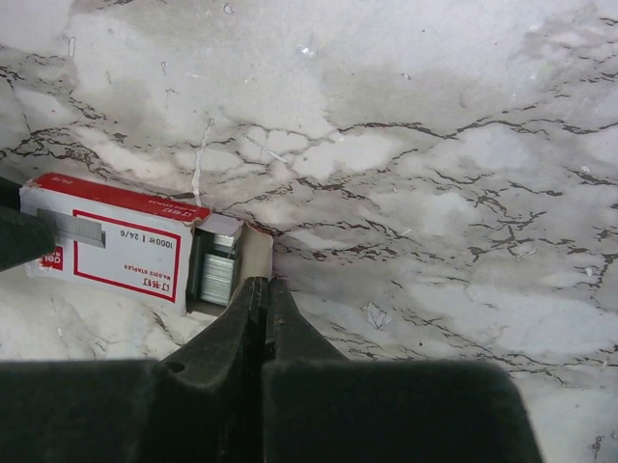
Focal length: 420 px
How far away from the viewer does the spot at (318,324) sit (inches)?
6.5 inches
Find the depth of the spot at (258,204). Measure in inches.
6.0 inches
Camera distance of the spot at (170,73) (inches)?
5.6 inches
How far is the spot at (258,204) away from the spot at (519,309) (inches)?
3.9 inches
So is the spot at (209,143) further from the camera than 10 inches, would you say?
No
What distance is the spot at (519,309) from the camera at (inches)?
6.0 inches
